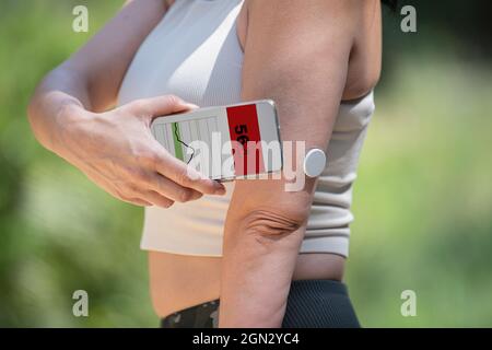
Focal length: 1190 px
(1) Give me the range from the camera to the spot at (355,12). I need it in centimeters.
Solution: 128.1 cm
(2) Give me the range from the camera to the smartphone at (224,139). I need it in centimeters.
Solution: 123.8 cm
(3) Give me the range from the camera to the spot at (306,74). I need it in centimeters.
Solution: 125.9 cm
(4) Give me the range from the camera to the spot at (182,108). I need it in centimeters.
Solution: 129.9 cm
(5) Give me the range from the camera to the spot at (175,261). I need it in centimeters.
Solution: 146.3 cm
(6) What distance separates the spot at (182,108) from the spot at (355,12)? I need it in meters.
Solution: 0.214 m
